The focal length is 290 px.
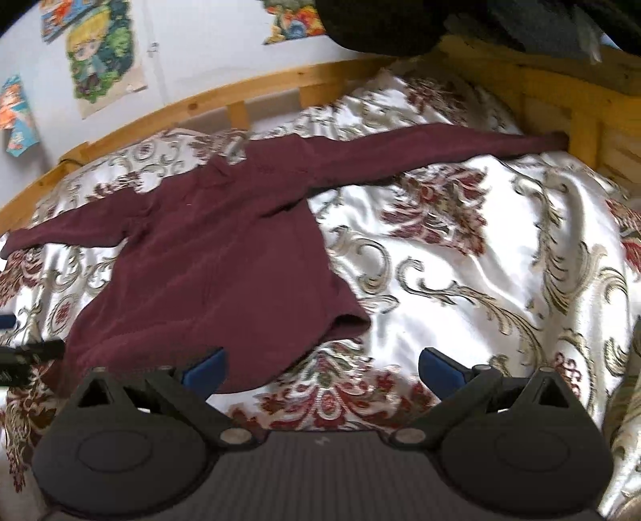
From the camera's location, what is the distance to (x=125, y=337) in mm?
262

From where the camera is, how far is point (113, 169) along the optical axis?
0.53 metres

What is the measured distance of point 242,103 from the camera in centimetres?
63.6

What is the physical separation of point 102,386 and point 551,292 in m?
0.29

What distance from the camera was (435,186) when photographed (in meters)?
0.34

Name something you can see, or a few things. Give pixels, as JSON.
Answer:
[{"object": "wooden side rail", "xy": [577, 120]}]

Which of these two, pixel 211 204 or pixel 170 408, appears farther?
pixel 211 204

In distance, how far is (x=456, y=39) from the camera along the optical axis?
41.8 cm

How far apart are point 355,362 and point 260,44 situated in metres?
0.80

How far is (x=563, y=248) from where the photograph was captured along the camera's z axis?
20.0 cm

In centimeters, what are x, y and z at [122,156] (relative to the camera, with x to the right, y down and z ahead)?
(-49.5, -30.0, 56.3)

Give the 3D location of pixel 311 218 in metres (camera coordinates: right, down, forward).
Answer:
(-0.016, -0.077, 0.378)

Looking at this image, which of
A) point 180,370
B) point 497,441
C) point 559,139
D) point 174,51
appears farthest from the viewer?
point 174,51

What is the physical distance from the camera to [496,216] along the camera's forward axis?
263mm

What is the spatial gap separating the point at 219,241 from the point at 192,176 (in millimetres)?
285

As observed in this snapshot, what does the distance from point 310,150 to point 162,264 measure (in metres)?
0.31

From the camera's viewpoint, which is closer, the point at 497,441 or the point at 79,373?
the point at 497,441

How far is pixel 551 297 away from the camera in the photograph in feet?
0.64
